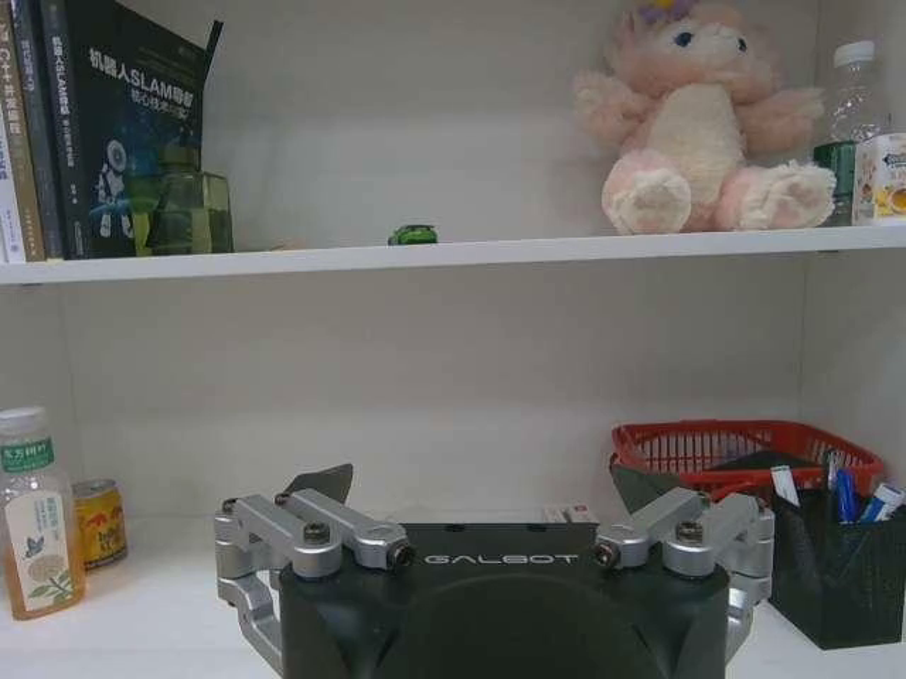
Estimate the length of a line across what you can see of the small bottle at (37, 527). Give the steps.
Real size ≈ 20.7 cm
Opposite edges: (19, 409), (50, 613)
Size in the image = √((50 − 19)² + (613 − 409)²) = 206 px
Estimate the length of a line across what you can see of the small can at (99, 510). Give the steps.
Real size ≈ 9.7 cm
Opposite edges: (95, 480), (107, 564)
Size in the image = √((107 − 95)² + (564 − 480)²) = 85 px
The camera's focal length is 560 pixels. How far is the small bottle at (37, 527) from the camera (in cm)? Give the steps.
Depth = focal length × real size ÷ size in the image = 560 × 20.7 ÷ 206 = 56.3 cm
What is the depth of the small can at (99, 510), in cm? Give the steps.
Depth = focal length × real size ÷ size in the image = 560 × 9.7 ÷ 85 = 63.9 cm
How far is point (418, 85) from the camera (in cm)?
67.6
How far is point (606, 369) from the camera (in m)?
0.719
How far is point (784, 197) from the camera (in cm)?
47.3
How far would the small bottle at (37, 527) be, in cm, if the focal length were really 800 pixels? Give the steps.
Depth = focal length × real size ÷ size in the image = 800 × 20.7 ÷ 206 = 80.4 cm
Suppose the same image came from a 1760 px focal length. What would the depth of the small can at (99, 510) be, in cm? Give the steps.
Depth = focal length × real size ÷ size in the image = 1760 × 9.7 ÷ 85 = 200.8 cm
